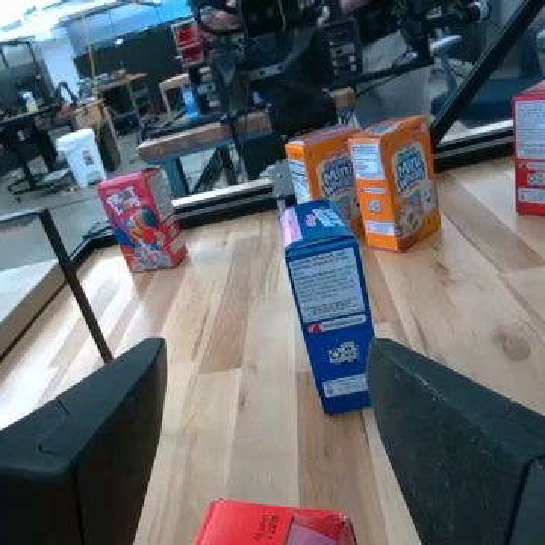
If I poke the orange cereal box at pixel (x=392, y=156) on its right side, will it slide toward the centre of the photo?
yes
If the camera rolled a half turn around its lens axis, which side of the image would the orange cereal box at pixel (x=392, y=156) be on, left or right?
left
